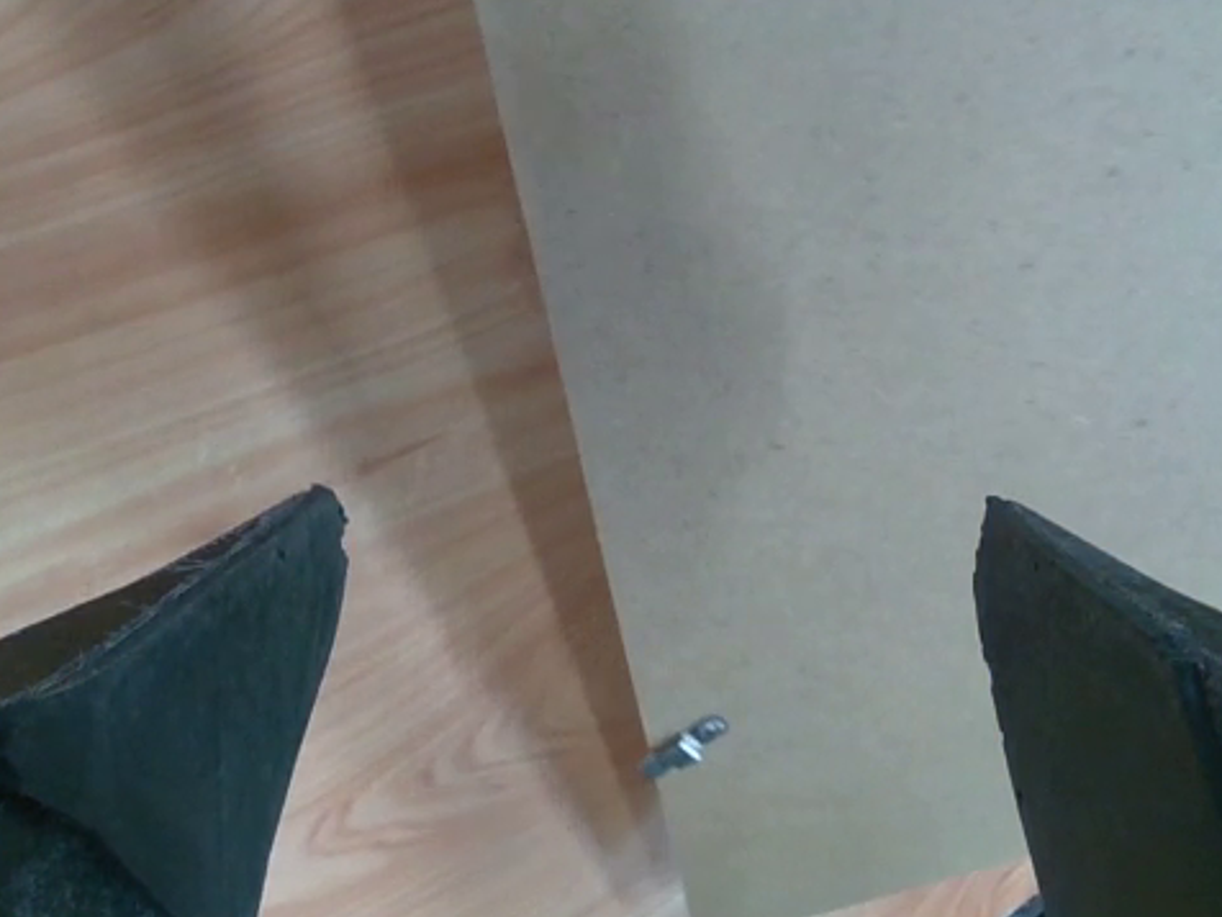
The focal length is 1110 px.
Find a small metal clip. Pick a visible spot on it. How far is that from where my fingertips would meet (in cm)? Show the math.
Where the fingertips would meet: at (654, 519), depth: about 14.9 cm
Small metal clip: at (679, 751), depth: about 25.7 cm
Forward = object depth - fingertip depth = 25.7 - 14.9 = 10.8 cm
Right of the fingertips: about 0.5 cm
Down from the fingertips: about 6.6 cm
Total distance = sqrt(forward^2 + right^2 + down^2) = sqrt(10.8^2 + 0.5^2 + 6.6^2) = 12.7 cm
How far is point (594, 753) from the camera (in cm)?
30.4
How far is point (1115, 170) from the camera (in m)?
0.187
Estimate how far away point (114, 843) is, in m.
0.087
